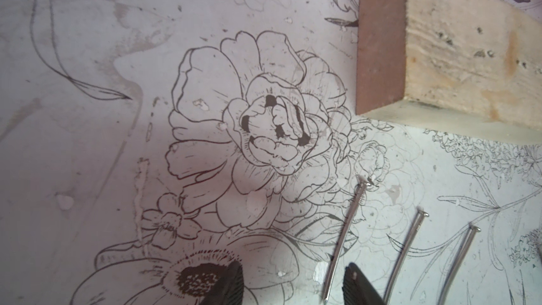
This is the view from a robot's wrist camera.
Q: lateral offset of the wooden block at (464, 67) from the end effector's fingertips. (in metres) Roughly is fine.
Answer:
The side-to-side move that centers the gripper on the wooden block at (464, 67) is 0.10 metres to the right.
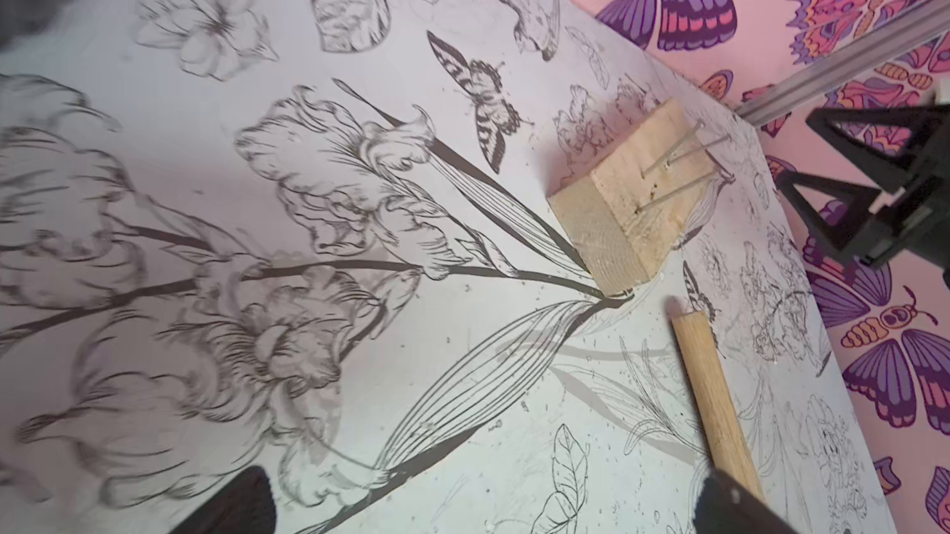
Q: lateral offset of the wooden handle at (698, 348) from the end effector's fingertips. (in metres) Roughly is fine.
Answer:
The side-to-side move that centers the gripper on the wooden handle at (698, 348) is 0.17 metres to the right.
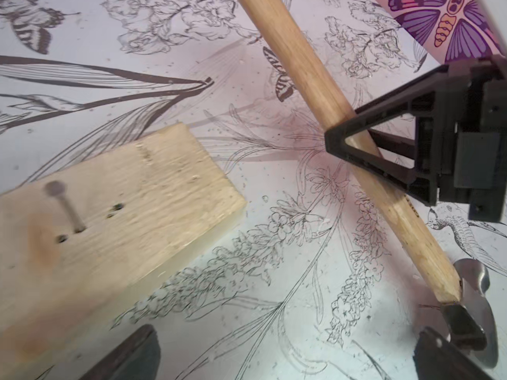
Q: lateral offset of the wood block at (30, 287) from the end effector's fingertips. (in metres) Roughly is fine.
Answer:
The side-to-side move that centers the gripper on the wood block at (30, 287) is 0.12 metres to the left.
